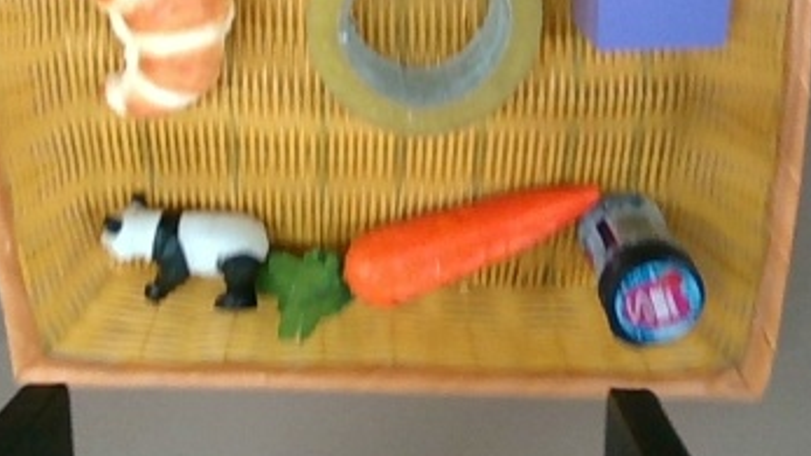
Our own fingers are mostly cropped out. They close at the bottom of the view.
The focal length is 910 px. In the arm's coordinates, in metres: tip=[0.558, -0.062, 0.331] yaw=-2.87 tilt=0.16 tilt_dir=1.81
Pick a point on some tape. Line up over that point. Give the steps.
Tape: at (405, 99)
Going straight down, the gripper lands at: (376, 88)
Error right in the image ≈ 0.014 m
Error up in the image ≈ -0.007 m
Image right, in the arm's axes = (cos(yaw), sin(yaw)) = (cos(-2.87), sin(-2.87)) = (-0.963, -0.268)
Image up, in the arm's axes = (-sin(yaw), cos(yaw)) = (0.268, -0.963)
Move = error right × image right + error up × image up = 0.014 × (-0.963, -0.268) + (-0.007) × (0.268, -0.963) = (-0.015, 0.003) m
Goal = tip + move = (0.558, -0.062) + (-0.015, 0.003) = (0.543, -0.059) m
Distance to move = √((-0.015)² + 0.003²) = 0.015 m
Already lined up (within 0.02 m)? 0.015 < 0.02, so yes
